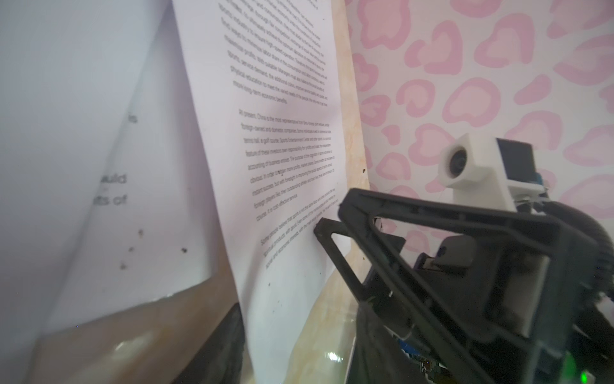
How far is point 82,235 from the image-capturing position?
0.213ft

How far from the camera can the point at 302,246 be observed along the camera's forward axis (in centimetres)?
17.6

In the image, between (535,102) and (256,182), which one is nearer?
(256,182)

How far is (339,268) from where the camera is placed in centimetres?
17.9

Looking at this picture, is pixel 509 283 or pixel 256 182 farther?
pixel 256 182

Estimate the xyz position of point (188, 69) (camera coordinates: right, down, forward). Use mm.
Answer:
(-45, -47, 88)

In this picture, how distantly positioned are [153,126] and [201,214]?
39 millimetres

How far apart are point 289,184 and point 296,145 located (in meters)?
0.03

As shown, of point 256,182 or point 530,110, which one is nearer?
point 256,182

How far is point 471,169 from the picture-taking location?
14.0 cm

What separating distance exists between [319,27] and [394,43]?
191 millimetres

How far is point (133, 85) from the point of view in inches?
2.98

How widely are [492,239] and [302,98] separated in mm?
151

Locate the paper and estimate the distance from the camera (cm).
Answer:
(282, 186), 15.0 cm

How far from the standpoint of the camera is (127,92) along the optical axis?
7.4cm

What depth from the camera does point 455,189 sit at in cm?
16.2

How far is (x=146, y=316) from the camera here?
0.08 meters

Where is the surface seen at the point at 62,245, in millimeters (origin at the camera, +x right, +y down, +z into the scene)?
(-68, 15, 62)
